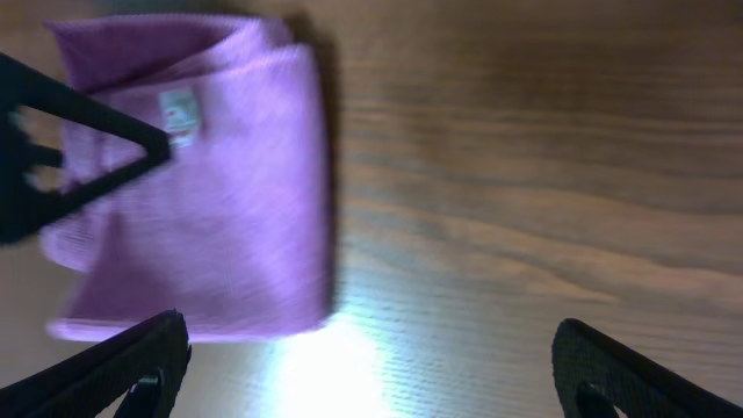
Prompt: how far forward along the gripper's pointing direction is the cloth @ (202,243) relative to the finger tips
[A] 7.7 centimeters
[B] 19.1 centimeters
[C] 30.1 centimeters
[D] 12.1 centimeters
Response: D

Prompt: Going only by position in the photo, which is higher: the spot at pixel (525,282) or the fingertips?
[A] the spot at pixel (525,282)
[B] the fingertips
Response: A

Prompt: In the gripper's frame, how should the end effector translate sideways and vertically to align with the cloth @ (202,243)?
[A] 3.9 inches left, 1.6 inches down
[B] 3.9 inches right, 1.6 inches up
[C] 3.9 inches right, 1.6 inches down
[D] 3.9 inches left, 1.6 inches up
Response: A

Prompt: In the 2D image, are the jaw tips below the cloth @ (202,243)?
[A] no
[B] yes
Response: B

